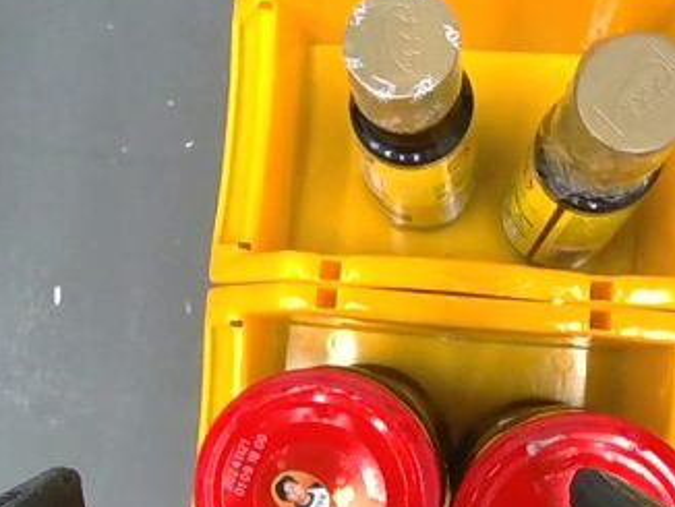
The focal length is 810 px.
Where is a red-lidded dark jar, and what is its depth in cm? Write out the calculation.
Location: (319, 481)
Edges: (195, 491), (446, 491)
Apparent size = 446 - 195 = 251 px
Actual size ≈ 6.7 cm
Distance = focal length * actual size / apparent size = 810 * 6.7 / 251 = 21.6 cm
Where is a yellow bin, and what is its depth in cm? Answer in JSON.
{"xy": [481, 356], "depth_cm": 33.6}
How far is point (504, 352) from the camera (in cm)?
33.6
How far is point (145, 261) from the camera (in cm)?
36.0
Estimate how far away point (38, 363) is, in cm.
36.7
